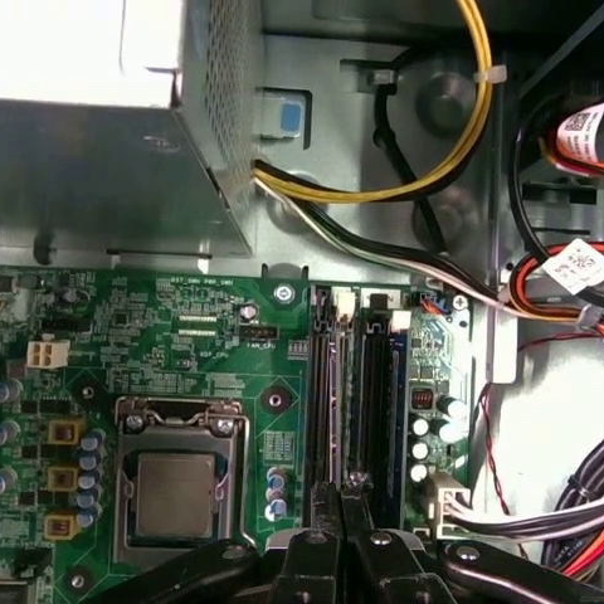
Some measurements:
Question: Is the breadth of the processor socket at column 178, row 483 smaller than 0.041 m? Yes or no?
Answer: Yes.

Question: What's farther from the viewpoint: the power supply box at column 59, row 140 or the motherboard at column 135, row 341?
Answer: The motherboard.

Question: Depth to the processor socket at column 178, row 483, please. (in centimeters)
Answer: Roughly 19.4 cm.

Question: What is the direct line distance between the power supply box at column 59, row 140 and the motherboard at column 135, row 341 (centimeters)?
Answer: Roughly 13.5 cm.

